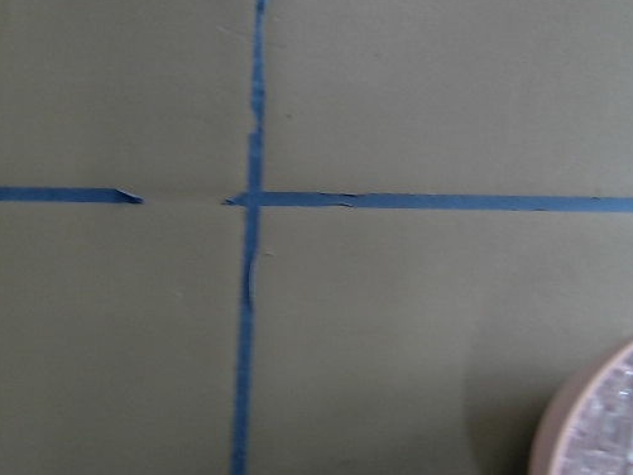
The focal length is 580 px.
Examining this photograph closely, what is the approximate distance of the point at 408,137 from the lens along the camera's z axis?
400mm

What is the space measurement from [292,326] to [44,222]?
0.582 feet

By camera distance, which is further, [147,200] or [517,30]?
[517,30]

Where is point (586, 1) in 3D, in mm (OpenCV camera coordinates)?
(188, -164, 417)

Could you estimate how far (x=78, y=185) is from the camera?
0.386m

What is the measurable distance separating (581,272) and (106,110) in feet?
1.103

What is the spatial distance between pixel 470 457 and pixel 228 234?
21.4cm

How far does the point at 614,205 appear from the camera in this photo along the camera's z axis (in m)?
0.401

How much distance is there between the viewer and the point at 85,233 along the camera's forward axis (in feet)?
1.253

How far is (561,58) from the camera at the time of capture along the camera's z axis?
411 millimetres

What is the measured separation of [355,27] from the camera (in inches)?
16.03

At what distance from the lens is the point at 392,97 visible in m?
0.403

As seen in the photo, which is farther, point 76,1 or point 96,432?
point 76,1

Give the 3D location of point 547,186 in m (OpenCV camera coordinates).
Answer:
(0.156, -0.034, 0.400)

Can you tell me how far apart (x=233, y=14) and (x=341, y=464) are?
1.016ft

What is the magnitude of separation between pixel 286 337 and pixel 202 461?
95 mm

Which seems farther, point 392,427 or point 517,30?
point 517,30

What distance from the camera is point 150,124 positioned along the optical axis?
393mm

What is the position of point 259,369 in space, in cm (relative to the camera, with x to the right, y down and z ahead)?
(-3.7, 8.6, 37.7)

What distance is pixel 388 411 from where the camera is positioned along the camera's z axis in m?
0.378

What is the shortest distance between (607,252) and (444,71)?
0.537ft
